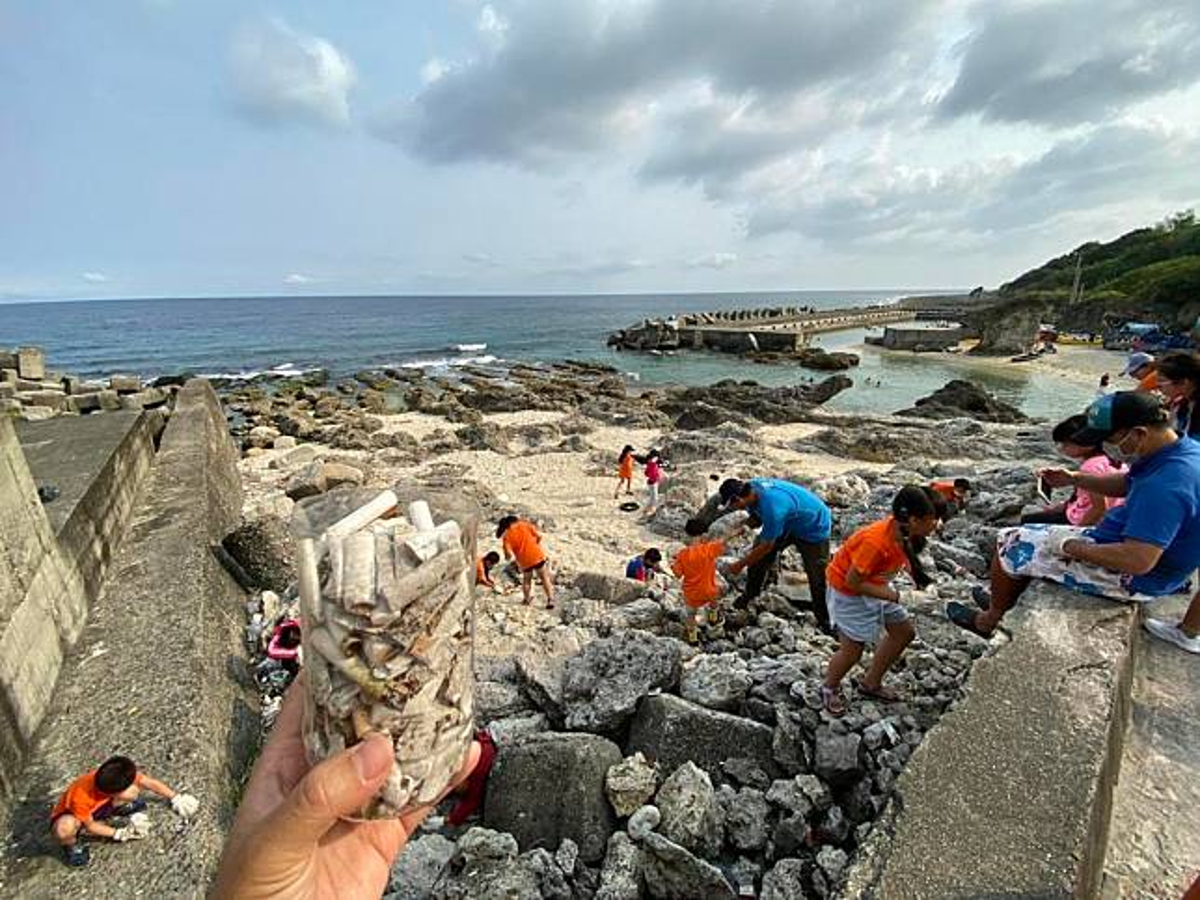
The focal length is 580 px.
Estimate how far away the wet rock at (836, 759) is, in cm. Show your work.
Endpoints: (839, 730), (839, 787)
Physical span ~ 31.0 cm
Apparent span = 787 - 730 = 57 px
Depth = focal length * physical span / apparent span = 580 * 31.0 / 57 = 315.4 cm
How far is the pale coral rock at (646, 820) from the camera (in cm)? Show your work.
Endpoints: (627, 833), (659, 810)
Physical span ~ 20.8 cm
Apparent span = sqrt((659 - 627)**2 + (833 - 810)**2) = 39 px
Depth = focal length * physical span / apparent span = 580 * 20.8 / 39 = 309.3 cm
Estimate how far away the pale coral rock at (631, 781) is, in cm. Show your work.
Endpoints: (607, 798), (656, 769)
Physical span ~ 31.6 cm
Apparent span = sqrt((656 - 607)**2 + (798 - 769)**2) = 57 px
Depth = focal length * physical span / apparent span = 580 * 31.6 / 57 = 321.5 cm
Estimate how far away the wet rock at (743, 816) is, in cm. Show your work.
Endpoints: (745, 787), (745, 853)
Physical span ~ 34.8 cm
Apparent span = 853 - 787 = 66 px
Depth = focal length * physical span / apparent span = 580 * 34.8 / 66 = 305.8 cm
